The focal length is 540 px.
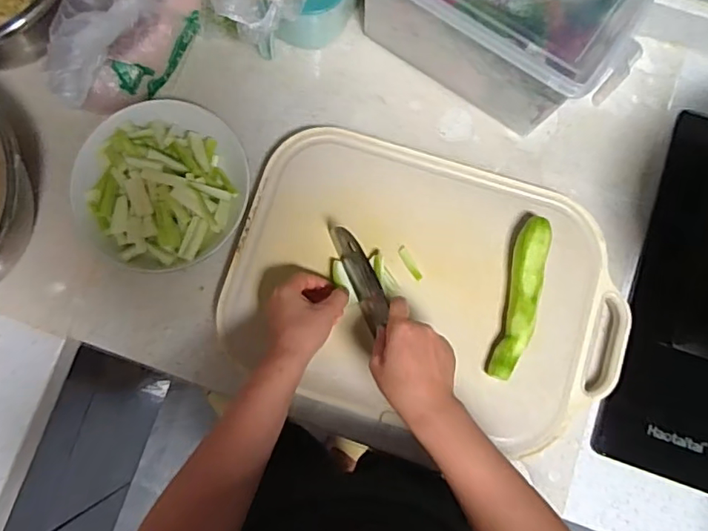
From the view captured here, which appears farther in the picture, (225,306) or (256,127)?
(256,127)

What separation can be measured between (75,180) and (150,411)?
0.915m

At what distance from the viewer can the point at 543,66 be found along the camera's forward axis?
53.8 cm

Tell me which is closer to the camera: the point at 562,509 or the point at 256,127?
the point at 562,509

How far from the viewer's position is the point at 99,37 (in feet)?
1.850

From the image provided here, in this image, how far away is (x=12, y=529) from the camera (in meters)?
1.162

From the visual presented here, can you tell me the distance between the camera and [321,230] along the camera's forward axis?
2.055 feet

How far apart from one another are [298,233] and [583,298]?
12.87 inches

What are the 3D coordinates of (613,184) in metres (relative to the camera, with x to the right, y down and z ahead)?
(0.312, -0.098, 0.679)

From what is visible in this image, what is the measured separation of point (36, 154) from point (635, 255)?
0.731m

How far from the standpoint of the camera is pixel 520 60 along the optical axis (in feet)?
1.782

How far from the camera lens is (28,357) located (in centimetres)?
60.7

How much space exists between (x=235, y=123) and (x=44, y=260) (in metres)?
0.301

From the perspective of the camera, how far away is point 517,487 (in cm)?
43.7

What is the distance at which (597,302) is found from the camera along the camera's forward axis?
62.5cm

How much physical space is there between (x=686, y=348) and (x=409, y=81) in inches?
17.61

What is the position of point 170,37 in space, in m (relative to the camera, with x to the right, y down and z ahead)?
(-0.216, -0.268, 0.625)

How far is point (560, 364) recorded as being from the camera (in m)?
0.609

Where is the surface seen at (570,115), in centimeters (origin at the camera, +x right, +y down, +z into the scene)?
(26.5, -18.5, 68.9)

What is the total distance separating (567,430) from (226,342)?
0.383 meters
